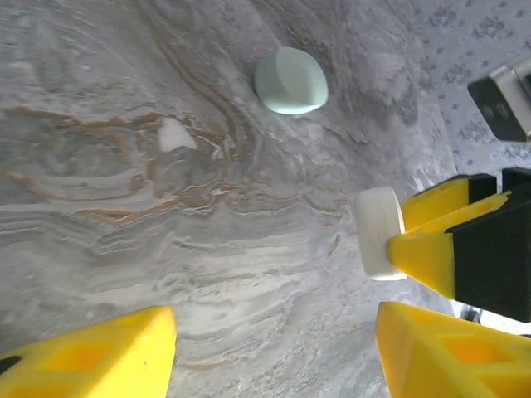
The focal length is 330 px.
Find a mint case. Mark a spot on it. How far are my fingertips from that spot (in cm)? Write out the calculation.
Where the fingertips would meet: at (274, 321), depth ~ 9.3 cm
Mint case: at (290, 80), depth ~ 20.8 cm
Ahead = object depth - fingertip depth = 20.8 - 9.3 = 11.5 cm
Right of the fingertips ~ 1.2 cm
Down from the fingertips ~ -11.1 cm
Total distance = sqrt(ahead**2 + right**2 + down**2) = sqrt(11.5**2 + 1.2**2 + (-11.1)**2) = 16.0 cm
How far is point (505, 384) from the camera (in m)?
0.057
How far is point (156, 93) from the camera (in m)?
0.162
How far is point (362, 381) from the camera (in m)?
0.248
